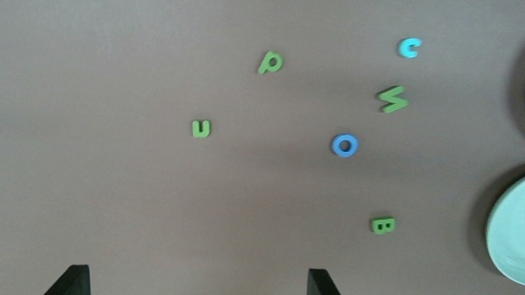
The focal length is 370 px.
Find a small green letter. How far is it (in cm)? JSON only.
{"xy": [384, 225], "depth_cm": 55.5}
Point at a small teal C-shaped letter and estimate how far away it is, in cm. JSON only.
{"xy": [407, 44], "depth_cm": 48.4}
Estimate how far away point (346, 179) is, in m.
0.54
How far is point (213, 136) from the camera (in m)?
0.53
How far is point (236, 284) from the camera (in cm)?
59.8
